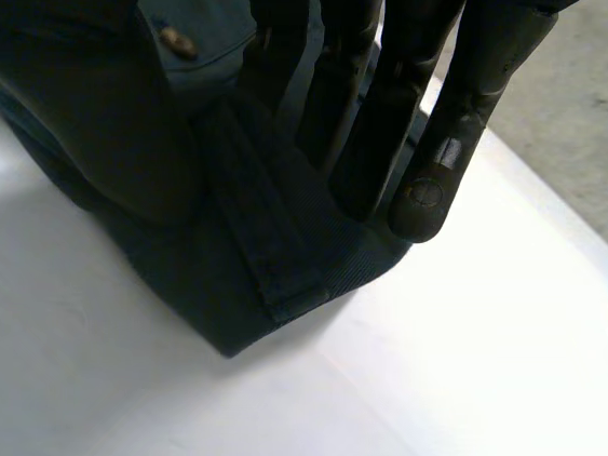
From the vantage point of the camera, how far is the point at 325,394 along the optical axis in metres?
0.29

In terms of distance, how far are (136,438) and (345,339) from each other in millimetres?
151

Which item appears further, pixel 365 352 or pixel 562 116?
pixel 562 116

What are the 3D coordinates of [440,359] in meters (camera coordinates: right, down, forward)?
(0.109, 0.105, 0.345)

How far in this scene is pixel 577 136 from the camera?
0.56 metres

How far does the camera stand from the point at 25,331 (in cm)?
22.1

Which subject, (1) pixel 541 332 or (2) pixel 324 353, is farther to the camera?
(1) pixel 541 332

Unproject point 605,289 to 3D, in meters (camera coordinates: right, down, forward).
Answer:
(0.361, 0.073, 0.521)

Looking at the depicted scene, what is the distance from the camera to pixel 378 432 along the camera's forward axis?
0.29 meters

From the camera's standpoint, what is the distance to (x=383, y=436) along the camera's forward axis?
29.3 cm

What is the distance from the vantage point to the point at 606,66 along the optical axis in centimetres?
51.6

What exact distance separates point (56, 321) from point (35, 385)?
3.4cm

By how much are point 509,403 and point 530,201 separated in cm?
27.3

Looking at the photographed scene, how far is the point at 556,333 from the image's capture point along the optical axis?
1.423ft

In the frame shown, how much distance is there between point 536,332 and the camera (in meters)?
0.42

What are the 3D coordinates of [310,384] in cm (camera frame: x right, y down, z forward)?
(0.4, 10.4, 28.4)

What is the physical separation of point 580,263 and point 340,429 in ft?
1.32

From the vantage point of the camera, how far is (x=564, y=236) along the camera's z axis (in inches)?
21.06

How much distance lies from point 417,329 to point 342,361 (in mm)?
78

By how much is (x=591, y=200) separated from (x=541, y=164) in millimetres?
78

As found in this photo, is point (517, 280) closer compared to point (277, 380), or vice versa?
point (277, 380)
